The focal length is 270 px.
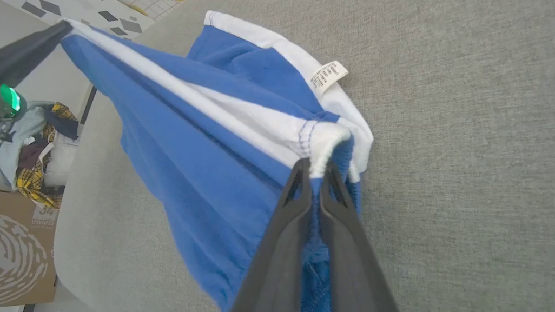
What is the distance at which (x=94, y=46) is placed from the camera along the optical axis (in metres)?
0.251

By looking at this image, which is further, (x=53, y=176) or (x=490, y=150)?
(x=53, y=176)

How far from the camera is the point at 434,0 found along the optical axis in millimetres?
152

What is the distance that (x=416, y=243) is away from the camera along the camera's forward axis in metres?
0.134

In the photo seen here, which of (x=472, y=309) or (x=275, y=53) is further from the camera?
(x=275, y=53)

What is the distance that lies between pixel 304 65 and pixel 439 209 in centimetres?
13.1

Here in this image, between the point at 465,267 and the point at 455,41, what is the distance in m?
0.121

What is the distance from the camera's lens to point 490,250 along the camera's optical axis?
0.113 meters

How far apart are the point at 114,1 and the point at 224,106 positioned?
4.332 ft

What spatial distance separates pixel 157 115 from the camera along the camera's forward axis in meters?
0.191

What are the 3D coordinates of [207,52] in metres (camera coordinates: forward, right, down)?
(0.284, -0.073, -0.110)

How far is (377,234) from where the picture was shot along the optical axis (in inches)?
5.81

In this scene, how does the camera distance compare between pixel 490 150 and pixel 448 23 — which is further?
pixel 448 23

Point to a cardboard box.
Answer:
[2,256]

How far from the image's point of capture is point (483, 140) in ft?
0.397

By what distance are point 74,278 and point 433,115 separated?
535mm

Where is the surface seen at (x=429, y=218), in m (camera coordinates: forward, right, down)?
(0.131, 0.078, 0.032)

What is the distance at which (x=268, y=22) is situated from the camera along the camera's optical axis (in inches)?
10.00
